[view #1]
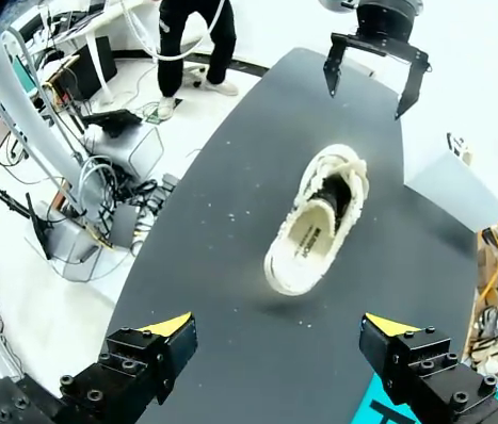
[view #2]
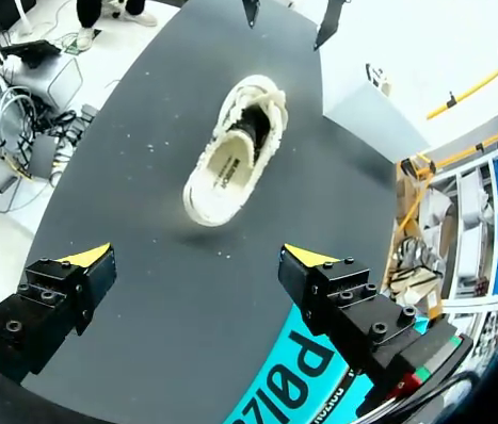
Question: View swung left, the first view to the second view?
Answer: no

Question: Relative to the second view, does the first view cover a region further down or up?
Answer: up

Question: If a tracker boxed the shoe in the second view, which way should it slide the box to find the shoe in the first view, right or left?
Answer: right

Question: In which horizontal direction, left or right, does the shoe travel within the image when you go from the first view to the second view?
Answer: left

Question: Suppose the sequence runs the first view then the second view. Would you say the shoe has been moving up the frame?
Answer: yes

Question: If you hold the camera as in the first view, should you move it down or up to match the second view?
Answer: down

